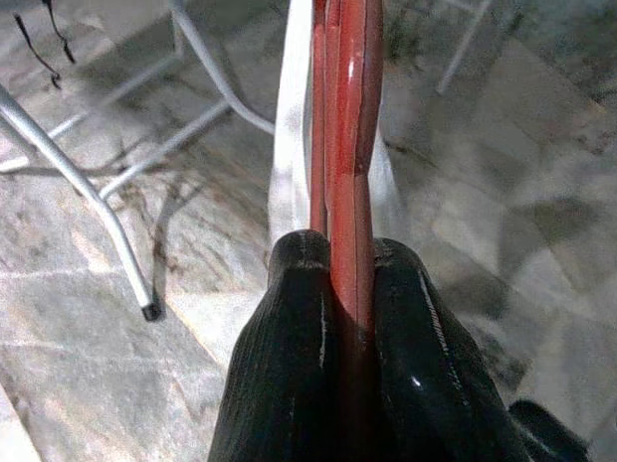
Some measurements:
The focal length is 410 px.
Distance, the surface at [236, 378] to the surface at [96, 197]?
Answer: 79 centimetres
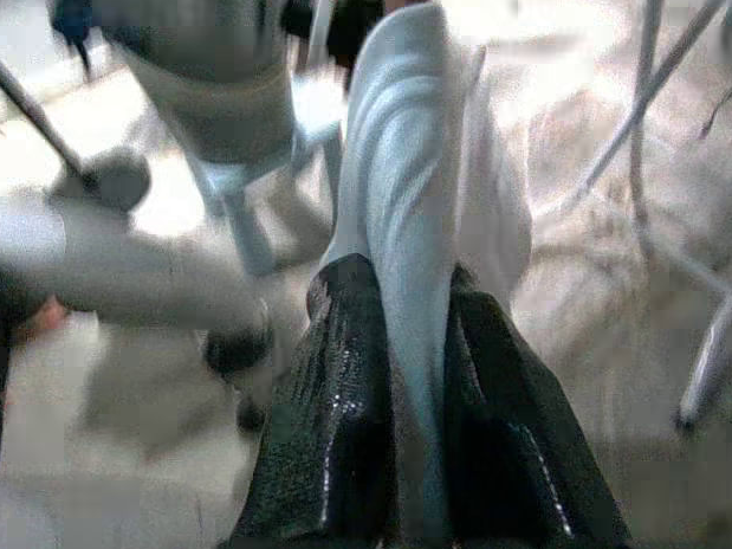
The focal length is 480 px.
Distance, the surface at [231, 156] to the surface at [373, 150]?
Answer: 90 centimetres
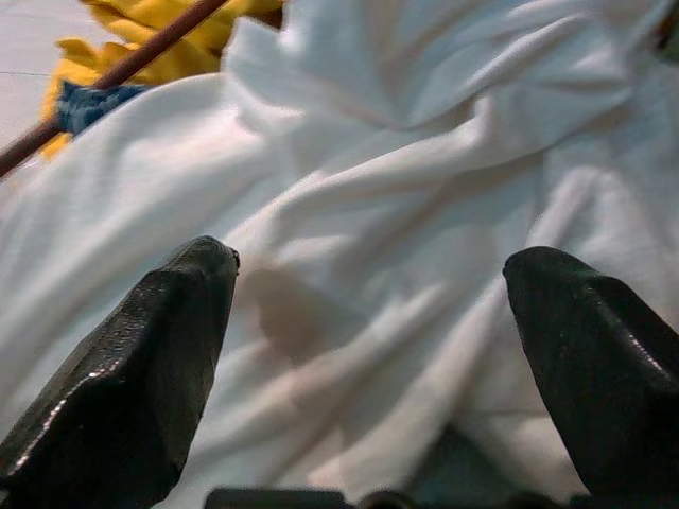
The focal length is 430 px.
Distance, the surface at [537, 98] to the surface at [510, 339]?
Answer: 7 centimetres
